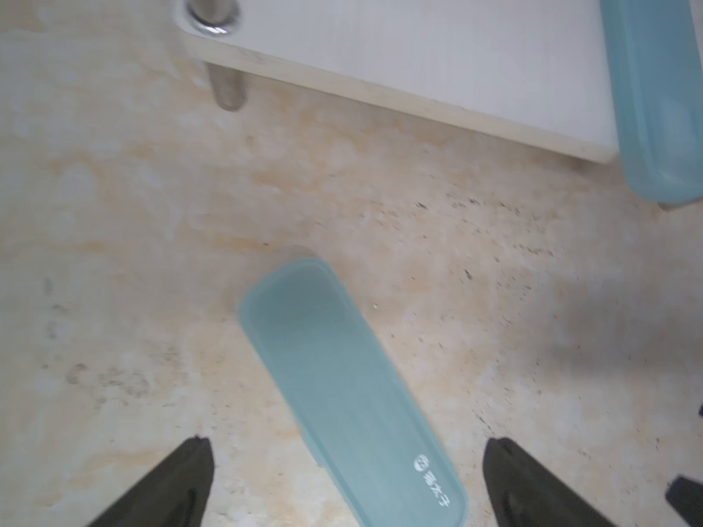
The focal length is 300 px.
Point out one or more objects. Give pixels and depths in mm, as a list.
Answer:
- loose teal case [345, 388]: 214 mm

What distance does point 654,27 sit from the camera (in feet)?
0.82

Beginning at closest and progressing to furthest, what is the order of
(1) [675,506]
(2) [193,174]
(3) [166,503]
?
(3) [166,503] → (1) [675,506] → (2) [193,174]

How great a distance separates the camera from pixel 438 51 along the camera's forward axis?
0.694ft

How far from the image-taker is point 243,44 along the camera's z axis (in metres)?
0.17

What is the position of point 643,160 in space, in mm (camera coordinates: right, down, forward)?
(206, -68, 223)

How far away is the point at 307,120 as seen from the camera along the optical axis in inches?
9.75

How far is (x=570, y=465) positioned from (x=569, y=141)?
0.818 ft

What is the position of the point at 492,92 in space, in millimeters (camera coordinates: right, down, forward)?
(98, -111, 218)

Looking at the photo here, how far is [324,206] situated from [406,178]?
7.7 cm

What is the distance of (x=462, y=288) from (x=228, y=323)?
0.622ft

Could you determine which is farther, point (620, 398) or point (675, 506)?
point (620, 398)

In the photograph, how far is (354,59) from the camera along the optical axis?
193mm

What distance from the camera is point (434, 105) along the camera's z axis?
0.21m

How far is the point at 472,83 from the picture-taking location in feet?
0.70

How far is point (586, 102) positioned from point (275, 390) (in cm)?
31.0

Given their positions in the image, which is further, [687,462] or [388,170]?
[687,462]

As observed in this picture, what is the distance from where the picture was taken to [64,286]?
0.592 ft
